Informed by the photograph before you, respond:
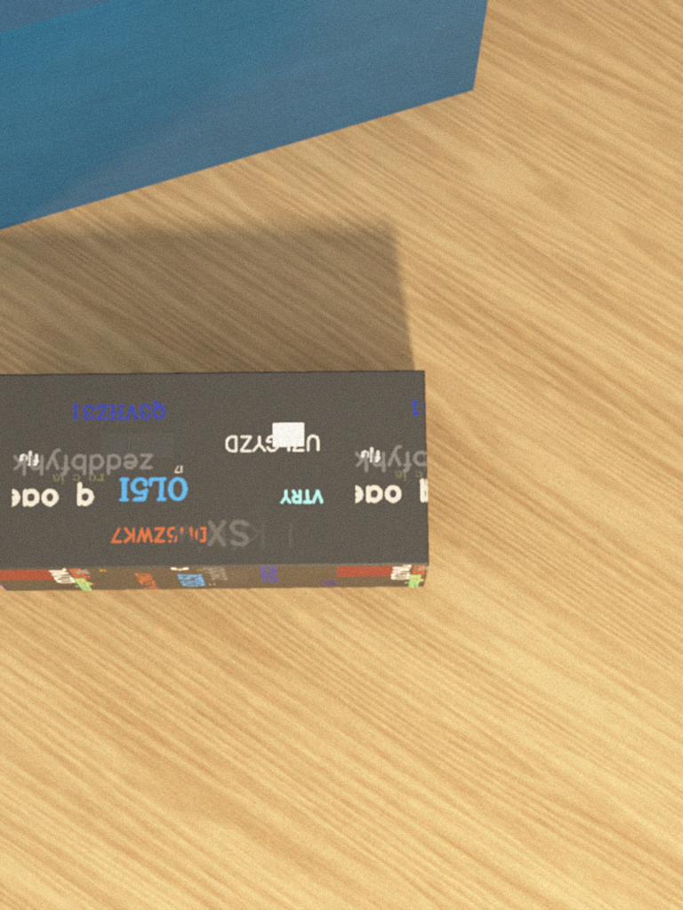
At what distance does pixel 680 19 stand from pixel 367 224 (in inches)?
6.59

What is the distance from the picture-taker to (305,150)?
848 mm

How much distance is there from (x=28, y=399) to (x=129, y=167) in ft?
0.376

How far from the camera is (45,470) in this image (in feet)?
2.505

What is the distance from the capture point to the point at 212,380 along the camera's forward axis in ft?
2.534

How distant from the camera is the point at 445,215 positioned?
84.2cm

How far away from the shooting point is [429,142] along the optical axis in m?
0.849

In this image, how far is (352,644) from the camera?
0.798 m

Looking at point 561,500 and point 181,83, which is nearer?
point 181,83

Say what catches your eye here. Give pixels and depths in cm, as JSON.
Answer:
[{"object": "box", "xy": [213, 480], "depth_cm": 76.3}]

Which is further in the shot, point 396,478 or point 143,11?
point 396,478

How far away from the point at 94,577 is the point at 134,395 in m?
0.073

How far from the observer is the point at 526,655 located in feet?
2.615

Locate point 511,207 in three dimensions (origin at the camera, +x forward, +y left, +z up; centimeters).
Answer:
(84.3, -7.3, 10.6)

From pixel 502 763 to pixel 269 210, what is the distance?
253 mm

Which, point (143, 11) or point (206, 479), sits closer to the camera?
point (143, 11)

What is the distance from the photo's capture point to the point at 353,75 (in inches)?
31.53

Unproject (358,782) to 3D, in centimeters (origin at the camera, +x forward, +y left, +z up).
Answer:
(78.5, -0.7, -13.0)
